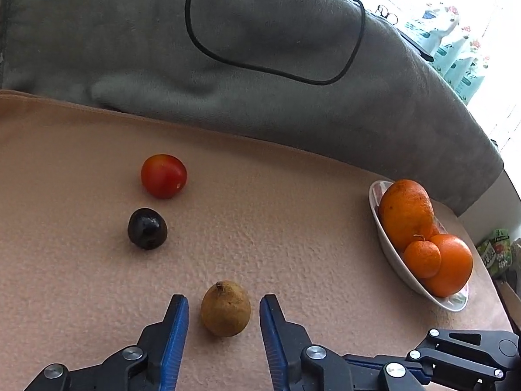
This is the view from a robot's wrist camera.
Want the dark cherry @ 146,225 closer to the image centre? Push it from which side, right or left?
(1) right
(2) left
(2) left
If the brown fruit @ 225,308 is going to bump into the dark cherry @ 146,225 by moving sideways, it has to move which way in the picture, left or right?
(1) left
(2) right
(1) left
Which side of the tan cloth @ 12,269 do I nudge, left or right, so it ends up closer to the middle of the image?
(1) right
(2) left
(2) left
